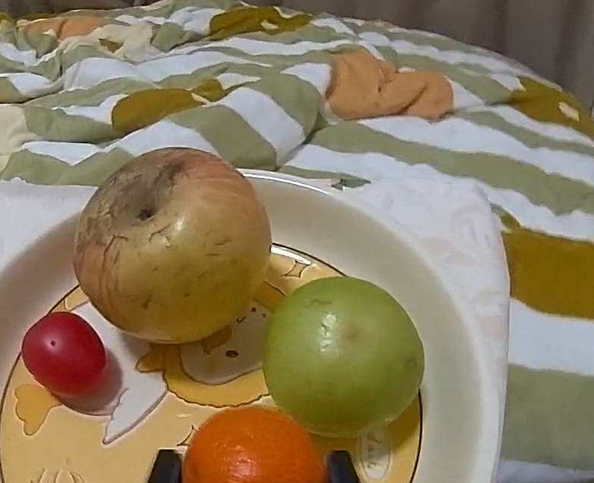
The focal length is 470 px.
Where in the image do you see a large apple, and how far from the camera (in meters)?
[172, 245], 0.137 meters

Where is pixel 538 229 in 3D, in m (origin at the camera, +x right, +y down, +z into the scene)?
(0.299, -0.030, 0.526)

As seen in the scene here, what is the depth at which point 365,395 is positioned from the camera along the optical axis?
0.125 meters

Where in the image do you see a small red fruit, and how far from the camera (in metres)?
(64, 355), 0.145 metres

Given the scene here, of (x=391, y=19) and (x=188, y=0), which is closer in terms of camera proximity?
(x=188, y=0)

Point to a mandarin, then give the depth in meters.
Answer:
[253, 481], 0.089 meters

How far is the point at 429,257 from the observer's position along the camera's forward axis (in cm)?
17.5

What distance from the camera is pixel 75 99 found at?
2.386 feet

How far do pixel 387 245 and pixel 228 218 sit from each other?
7.1cm

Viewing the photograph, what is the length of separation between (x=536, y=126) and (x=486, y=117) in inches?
3.89

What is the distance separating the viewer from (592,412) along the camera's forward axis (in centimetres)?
29.0

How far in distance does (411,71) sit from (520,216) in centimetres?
34.9

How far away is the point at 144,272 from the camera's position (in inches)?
5.32

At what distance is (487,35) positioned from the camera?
44.80 inches

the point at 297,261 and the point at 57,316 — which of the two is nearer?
the point at 57,316

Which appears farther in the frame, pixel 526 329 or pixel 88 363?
pixel 526 329

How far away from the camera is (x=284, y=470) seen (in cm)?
9.2

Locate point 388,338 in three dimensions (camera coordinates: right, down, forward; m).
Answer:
(0.026, 0.027, 0.129)

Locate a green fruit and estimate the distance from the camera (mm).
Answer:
(344,355), 127 mm

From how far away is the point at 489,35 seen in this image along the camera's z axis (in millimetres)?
1135

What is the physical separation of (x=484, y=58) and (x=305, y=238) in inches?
37.75
